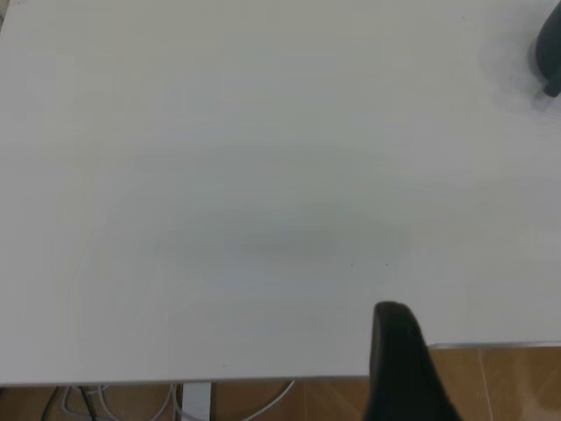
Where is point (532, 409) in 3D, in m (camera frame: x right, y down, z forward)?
(0.508, 0.398, 1.120)

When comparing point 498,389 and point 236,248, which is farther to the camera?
point 498,389

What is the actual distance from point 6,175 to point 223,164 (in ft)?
0.648

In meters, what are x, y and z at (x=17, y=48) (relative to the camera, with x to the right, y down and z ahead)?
(-0.277, -0.173, 0.557)

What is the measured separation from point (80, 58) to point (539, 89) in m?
0.460

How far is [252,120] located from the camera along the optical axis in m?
0.520

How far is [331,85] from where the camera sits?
0.537m

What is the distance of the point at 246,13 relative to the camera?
576mm

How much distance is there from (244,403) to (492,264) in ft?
2.576

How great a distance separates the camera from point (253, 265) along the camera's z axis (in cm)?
46.0

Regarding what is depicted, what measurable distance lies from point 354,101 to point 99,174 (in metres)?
0.252

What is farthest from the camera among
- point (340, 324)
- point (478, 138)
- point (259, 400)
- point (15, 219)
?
point (259, 400)

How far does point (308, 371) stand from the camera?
0.425m

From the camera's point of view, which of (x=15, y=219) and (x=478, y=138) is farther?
(x=478, y=138)

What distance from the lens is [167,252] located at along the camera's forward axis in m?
0.465

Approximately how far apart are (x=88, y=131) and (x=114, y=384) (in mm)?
238

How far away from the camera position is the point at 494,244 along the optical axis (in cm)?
46.7

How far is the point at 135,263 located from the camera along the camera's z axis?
461 mm

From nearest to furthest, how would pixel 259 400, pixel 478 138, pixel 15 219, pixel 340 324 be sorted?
pixel 340 324
pixel 15 219
pixel 478 138
pixel 259 400

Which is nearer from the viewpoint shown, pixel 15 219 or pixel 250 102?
pixel 15 219

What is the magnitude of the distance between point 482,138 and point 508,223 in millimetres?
88

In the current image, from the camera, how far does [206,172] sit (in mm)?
497

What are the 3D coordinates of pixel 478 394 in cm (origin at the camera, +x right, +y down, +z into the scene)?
(39.8, 36.9, 112.7)
